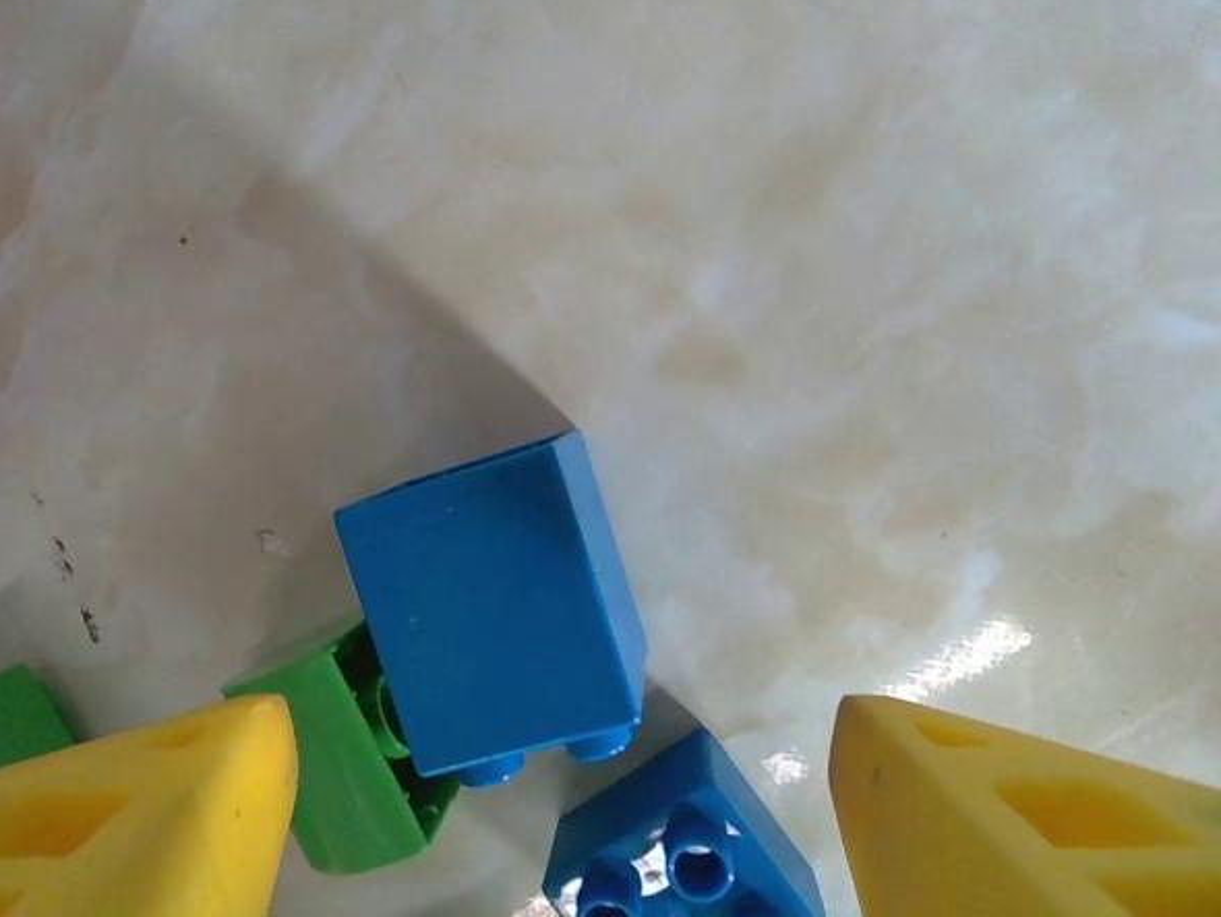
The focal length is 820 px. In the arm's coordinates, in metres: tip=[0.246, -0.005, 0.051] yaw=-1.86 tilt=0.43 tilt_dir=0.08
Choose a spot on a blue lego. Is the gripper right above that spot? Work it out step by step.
Blue lego: at (679, 839)
Where the gripper would land: (579, 695)
Error right in the picture ≈ 0.013 m
Error up in the picture ≈ -0.023 m
Picture right, in the arm's axes = (cos(yaw), sin(yaw)) = (cos(-1.86), sin(-1.86)) = (-0.285, -0.958)
Picture up, in the arm's axes = (-sin(yaw), cos(yaw)) = (0.958, -0.285)
Move = error right · picture right + error up · picture up = 0.013 · (-0.285, -0.958) + (-0.023) · (0.958, -0.285) = (-0.026, -0.006) m
Goal = tip + move = (0.246, -0.005) + (-0.026, -0.006) = (0.220, -0.011) m
Length of the move = √((-0.026)² + (-0.006)²) = 0.027 m
Lined up (within 0.02 m)? 0.027 ≥ 0.02, so no
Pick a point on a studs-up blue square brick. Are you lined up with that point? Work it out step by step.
Studs-up blue square brick: at (487, 566)
Where the gripper would land: (579, 695)
Error right in the picture ≈ -0.012 m
Error up in the picture ≈ 0.017 m
Picture right, in the arm's axes = (cos(yaw), sin(yaw)) = (cos(-1.86), sin(-1.86)) = (-0.285, -0.958)
Picture up, in the arm's axes = (-sin(yaw), cos(yaw)) = (0.958, -0.285)
Move = error right · picture right + error up · picture up = -0.012 · (-0.285, -0.958) + 0.017 · (0.958, -0.285) = (0.020, 0.007) m
Goal = tip + move = (0.246, -0.005) + (0.020, 0.007) = (0.266, 0.002) m
Length of the move = √(0.020² + 0.007²) = 0.021 m
Lined up (within 0.02 m)? 0.021 ≥ 0.02, so no
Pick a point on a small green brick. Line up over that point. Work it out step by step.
Small green brick: at (367, 814)
Where the gripper would land: (579, 695)
Error right in the picture ≈ -0.030 m
Error up in the picture ≈ -0.018 m
Picture right, in the arm's axes = (cos(yaw), sin(yaw)) = (cos(-1.86), sin(-1.86)) = (-0.285, -0.958)
Picture up, in the arm's axes = (-sin(yaw), cos(yaw)) = (0.958, -0.285)
Move = error right · picture right + error up · picture up = -0.030 · (-0.285, -0.958) + (-0.018) · (0.958, -0.285) = (-0.009, 0.034) m
Goal = tip + move = (0.246, -0.005) + (-0.009, 0.034) = (0.237, 0.029) m
Length of the move = √((-0.009)² + 0.034²) = 0.035 m
Lined up to begin with (within 0.02 m)? 0.035 ≥ 0.02, so no
